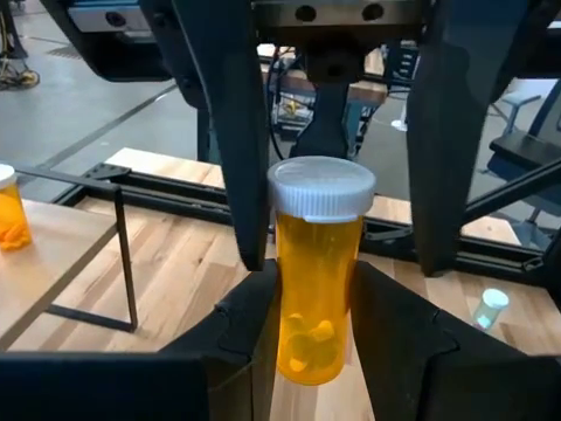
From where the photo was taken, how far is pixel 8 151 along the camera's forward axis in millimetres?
2386

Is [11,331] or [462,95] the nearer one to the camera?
[462,95]

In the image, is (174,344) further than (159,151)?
No

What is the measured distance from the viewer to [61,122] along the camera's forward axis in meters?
2.813

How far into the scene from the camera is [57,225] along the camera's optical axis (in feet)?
1.055

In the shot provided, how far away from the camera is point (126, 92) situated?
3.480 metres

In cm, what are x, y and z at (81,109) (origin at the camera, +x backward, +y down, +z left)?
(-305.8, -81.4, 160.3)

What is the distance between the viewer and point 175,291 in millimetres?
469

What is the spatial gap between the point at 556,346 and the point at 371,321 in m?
0.508

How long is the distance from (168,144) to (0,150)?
3.354 ft

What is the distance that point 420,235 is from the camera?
96mm

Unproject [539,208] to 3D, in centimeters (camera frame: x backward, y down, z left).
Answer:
(-167.1, -0.8, -116.6)

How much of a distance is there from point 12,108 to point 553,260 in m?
3.536

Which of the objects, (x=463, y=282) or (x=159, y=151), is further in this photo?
(x=159, y=151)

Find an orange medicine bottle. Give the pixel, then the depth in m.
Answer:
(312,291), 0.099 m

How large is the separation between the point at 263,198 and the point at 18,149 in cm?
287.9

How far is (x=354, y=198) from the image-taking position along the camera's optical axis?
0.089m

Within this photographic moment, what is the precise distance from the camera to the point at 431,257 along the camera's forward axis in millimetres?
94
